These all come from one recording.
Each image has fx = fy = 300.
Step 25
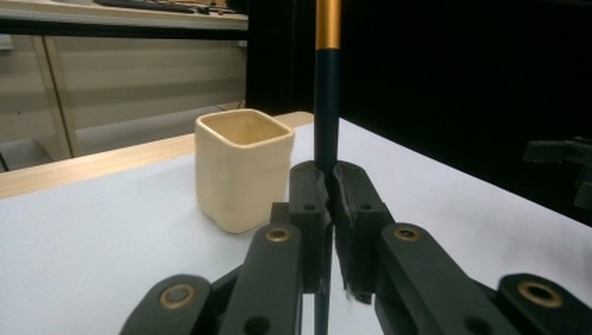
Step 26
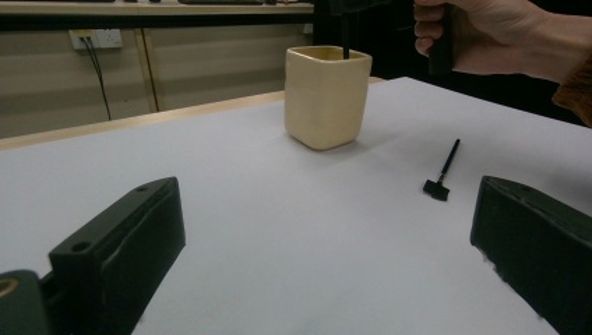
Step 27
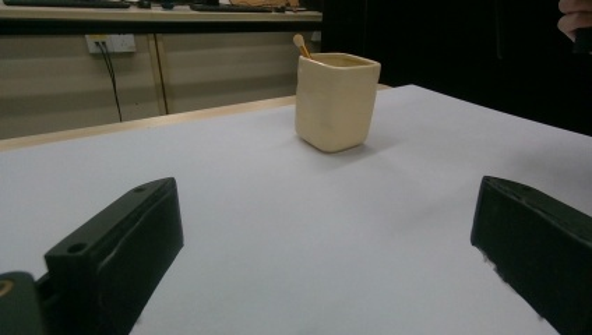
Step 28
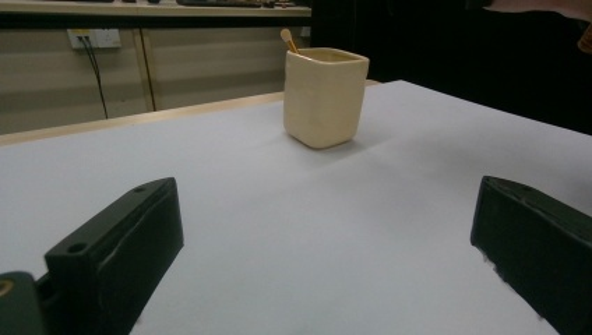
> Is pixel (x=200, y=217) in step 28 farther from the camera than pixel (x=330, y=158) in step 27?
no
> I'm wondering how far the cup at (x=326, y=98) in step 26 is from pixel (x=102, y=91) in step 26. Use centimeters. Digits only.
131.6
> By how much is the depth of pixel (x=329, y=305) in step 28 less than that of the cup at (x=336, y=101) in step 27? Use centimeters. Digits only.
15.2
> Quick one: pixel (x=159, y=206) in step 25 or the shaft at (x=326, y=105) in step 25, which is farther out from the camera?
pixel (x=159, y=206) in step 25
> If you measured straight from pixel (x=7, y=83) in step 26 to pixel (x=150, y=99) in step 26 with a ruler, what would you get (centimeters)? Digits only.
49.2
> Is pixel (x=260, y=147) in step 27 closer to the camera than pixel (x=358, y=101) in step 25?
yes
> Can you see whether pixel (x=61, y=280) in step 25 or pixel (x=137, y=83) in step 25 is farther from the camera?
pixel (x=137, y=83) in step 25
